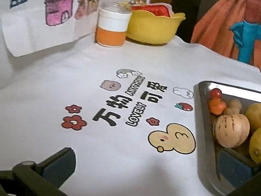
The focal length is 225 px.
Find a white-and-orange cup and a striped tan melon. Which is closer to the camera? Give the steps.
White-and-orange cup: at (113, 28), depth ≈ 53.6 cm
Striped tan melon: at (231, 131), depth ≈ 25.8 cm
Comparison: 25.8 < 53.6
Closer: striped tan melon
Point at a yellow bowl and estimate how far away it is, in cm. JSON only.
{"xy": [154, 28], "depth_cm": 59.7}
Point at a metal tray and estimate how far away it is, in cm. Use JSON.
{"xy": [205, 167], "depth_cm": 23.0}
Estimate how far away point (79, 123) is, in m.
0.266
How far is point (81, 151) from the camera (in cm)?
22.5
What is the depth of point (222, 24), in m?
0.938
